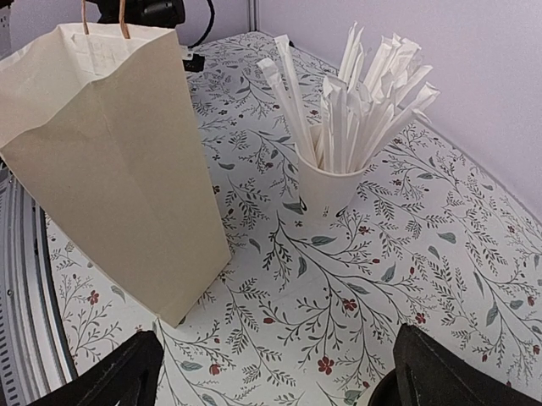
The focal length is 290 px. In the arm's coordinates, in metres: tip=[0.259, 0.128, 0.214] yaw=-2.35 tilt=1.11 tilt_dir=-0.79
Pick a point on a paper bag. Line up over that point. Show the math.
Paper bag: at (100, 143)
Where the gripper would land: (273, 379)
Error right in the image ≈ -0.086 m
Error up in the image ≈ 0.085 m
Image right, in the arm's axes = (cos(yaw), sin(yaw)) = (cos(-2.35), sin(-2.35)) = (-0.703, -0.711)
Image up, in the arm's axes = (-sin(yaw), cos(yaw)) = (0.711, -0.703)
Move = error right × image right + error up × image up = -0.086 × (-0.703, -0.711) + 0.085 × (0.711, -0.703) = (0.121, 0.001) m
Goal = tip + move = (0.259, 0.128) + (0.121, 0.001) = (0.380, 0.129) m
Length of the move = √(0.121² + 0.001²) = 0.121 m
Lined up to begin with (within 0.02 m)? 0.121 ≥ 0.02, so no
